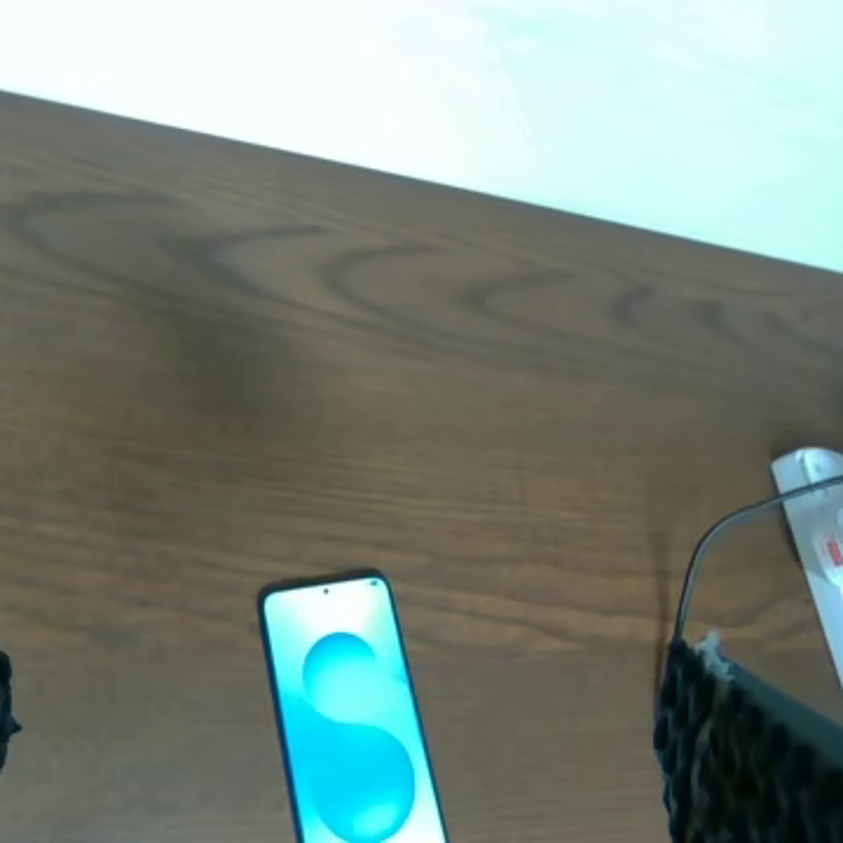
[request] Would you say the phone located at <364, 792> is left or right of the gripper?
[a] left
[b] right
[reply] [b]
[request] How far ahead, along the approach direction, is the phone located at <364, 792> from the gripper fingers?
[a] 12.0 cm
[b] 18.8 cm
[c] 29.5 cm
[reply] [b]
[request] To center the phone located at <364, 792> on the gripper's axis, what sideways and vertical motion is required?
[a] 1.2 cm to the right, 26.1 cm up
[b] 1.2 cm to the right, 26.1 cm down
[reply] [b]
